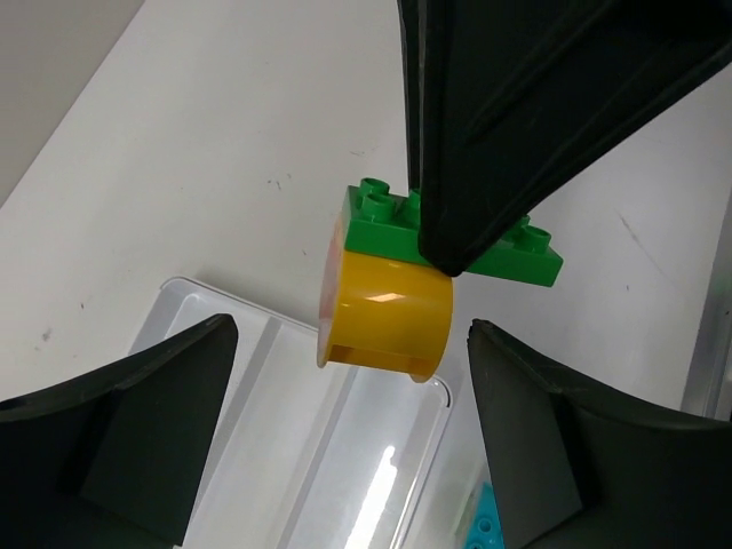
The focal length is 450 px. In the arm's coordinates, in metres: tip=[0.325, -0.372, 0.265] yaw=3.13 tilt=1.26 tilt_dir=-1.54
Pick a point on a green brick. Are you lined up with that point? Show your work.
Green brick: pixel (380, 220)
Going straight down, the gripper lands at: (347, 328)
Gap right in the picture ≈ 0.014 m
Gap up in the picture ≈ 0.022 m
Picture right, in the arm's axes = (cos(yaw), sin(yaw)) = (cos(3.13), sin(3.13)) = (-1.000, 0.012)
Picture up, in the arm's axes = (-sin(yaw), cos(yaw)) = (-0.012, -1.000)
Move = gap right × picture right + gap up × picture up = 0.014 × (-1.000, 0.012) + 0.022 × (-0.012, -1.000) = (-0.014, -0.022) m
New position = tip + move = (0.325, -0.372) + (-0.014, -0.022) = (0.311, -0.394) m
Distance to move = √((-0.014)² + (-0.022)²) = 0.026 m
Lined up (within 0.02 m)? 0.026 ≥ 0.02, so no
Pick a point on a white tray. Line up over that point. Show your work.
White tray: pixel (321, 456)
Going straight down, the gripper lands at: (347, 328)
Gap right in the picture ≈ -0.065 m
Gap up in the picture ≈ -0.041 m
Picture right, in the arm's axes = (cos(yaw), sin(yaw)) = (cos(3.13), sin(3.13)) = (-1.000, 0.012)
Picture up, in the arm's axes = (-sin(yaw), cos(yaw)) = (-0.012, -1.000)
Move = gap right × picture right + gap up × picture up = -0.065 × (-1.000, 0.012) + (-0.041) × (-0.012, -1.000) = (0.065, 0.040) m
New position = tip + move = (0.325, -0.372) + (0.065, 0.040) = (0.390, -0.332) m
Distance to move = √(0.065² + 0.040²) = 0.076 m
Lined up before moving (within 0.02 m)? 0.076 ≥ 0.02, so no
